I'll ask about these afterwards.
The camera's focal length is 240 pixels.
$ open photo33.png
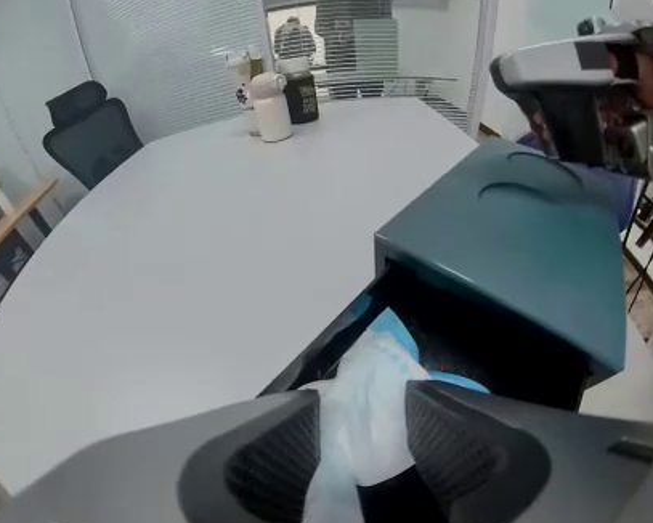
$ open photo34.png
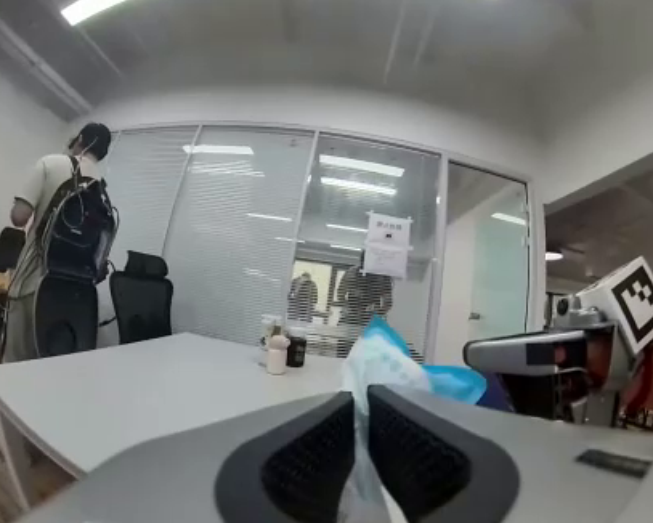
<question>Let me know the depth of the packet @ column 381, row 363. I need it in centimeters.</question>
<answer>11.7 centimeters</answer>
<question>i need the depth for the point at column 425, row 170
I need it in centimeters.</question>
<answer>185.8 centimeters</answer>
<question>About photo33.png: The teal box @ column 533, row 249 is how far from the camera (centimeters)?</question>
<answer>11.2 centimeters</answer>
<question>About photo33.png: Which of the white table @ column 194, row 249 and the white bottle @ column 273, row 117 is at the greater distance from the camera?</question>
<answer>the white bottle</answer>
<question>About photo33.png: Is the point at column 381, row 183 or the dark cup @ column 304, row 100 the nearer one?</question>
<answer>the point at column 381, row 183</answer>
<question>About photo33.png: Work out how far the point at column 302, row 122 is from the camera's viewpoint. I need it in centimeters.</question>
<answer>55.5 centimeters</answer>
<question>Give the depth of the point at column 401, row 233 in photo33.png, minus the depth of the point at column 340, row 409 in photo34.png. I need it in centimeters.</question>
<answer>4.7 centimeters</answer>
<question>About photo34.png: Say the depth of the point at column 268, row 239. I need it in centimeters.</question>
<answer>177.8 centimeters</answer>
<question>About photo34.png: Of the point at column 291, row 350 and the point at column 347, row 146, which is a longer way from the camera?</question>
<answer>the point at column 347, row 146</answer>
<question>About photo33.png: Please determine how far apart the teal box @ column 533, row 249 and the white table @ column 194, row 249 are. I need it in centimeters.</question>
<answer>32.1 centimeters</answer>
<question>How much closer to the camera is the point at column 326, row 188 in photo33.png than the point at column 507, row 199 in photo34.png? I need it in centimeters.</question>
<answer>153.0 centimeters</answer>
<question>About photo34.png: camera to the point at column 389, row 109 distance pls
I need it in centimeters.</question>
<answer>195.6 centimeters</answer>
